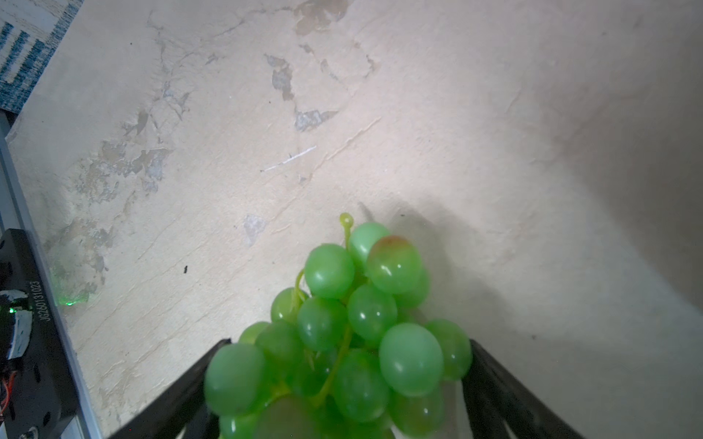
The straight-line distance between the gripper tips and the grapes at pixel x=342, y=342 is 0.017 metres.
